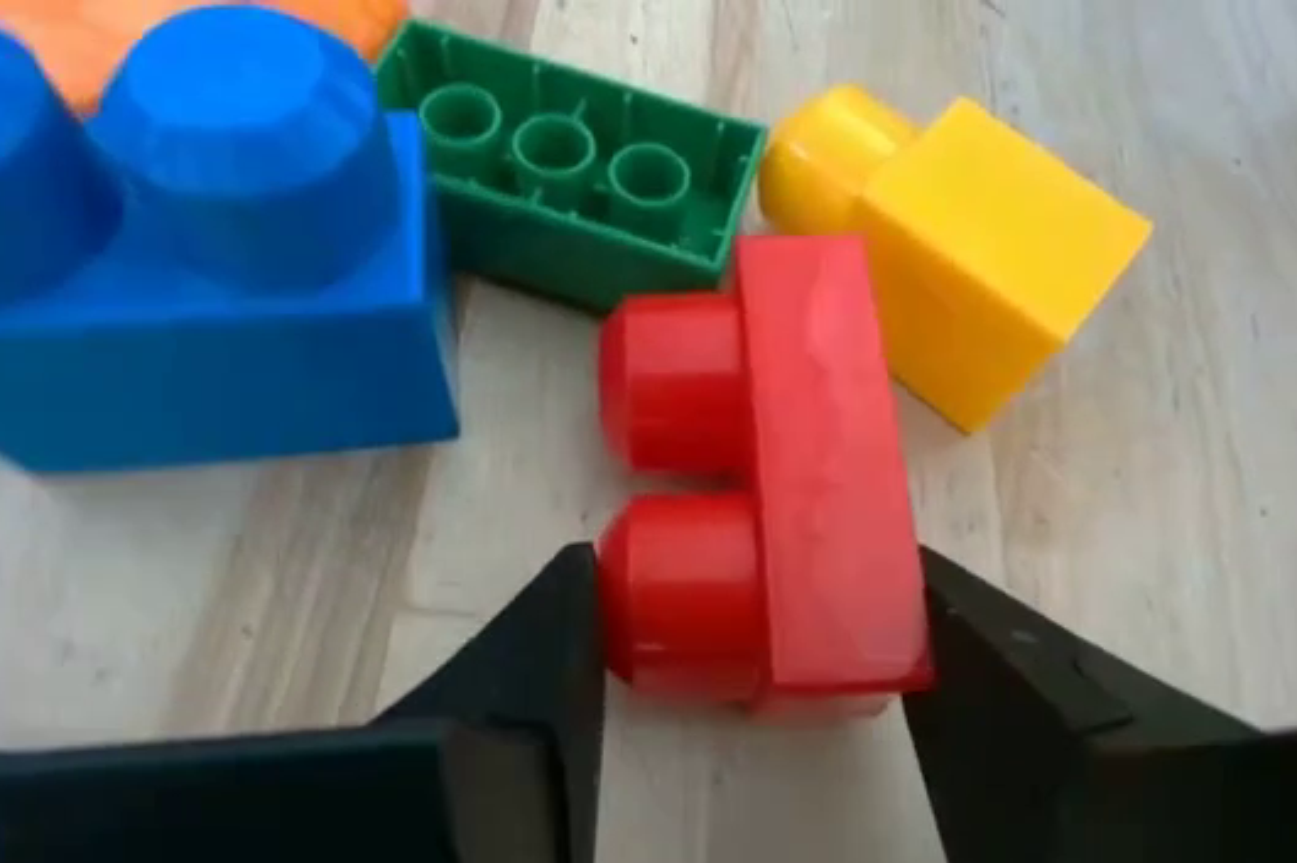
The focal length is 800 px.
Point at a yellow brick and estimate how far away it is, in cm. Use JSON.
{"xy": [964, 221], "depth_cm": 11.6}
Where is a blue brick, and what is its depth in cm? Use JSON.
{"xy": [158, 246], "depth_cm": 9.0}
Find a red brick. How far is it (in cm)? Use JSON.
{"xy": [761, 467], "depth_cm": 9.6}
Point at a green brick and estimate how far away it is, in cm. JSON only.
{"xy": [562, 160], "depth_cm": 12.9}
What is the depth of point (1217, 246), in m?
0.162
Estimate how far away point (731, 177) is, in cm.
12.9
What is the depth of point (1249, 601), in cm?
12.9
